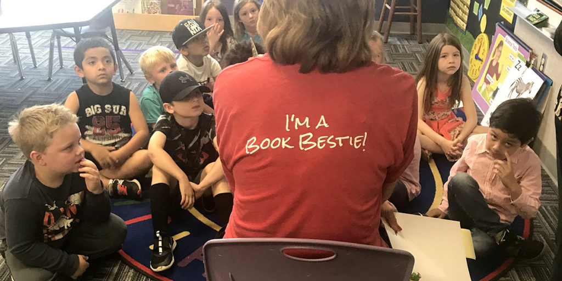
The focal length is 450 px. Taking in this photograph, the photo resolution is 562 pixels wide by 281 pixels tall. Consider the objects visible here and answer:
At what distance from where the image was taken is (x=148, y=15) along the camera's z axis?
459 cm

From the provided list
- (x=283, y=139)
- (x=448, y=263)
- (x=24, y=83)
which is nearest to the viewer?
(x=283, y=139)

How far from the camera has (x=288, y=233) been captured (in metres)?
1.00

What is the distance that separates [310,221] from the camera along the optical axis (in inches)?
38.5

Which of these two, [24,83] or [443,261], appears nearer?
[443,261]

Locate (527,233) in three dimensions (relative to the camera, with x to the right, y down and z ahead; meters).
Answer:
(1.14, 0.43, 2.09)

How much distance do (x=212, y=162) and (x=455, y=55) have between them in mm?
1452

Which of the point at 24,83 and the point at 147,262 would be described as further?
the point at 24,83

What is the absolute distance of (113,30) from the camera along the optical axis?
337 cm

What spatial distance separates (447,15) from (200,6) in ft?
8.27

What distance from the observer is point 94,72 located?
2.18 meters

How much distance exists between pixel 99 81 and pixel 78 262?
898mm

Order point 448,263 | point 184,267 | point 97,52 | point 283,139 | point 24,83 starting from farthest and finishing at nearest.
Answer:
point 24,83, point 97,52, point 184,267, point 448,263, point 283,139

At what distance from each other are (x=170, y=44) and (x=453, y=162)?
284 centimetres

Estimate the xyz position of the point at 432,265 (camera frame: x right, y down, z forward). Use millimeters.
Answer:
(501, 414, 1493)

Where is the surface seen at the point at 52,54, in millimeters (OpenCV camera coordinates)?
(-1758, -665, 3479)

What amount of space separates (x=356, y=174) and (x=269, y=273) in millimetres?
278

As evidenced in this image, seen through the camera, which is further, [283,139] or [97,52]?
[97,52]

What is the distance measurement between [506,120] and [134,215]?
1679mm

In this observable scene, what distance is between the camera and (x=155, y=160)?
195cm

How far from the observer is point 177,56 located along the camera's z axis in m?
3.99

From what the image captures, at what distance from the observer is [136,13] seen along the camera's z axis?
4.61m

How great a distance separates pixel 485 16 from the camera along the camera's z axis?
3.62 m
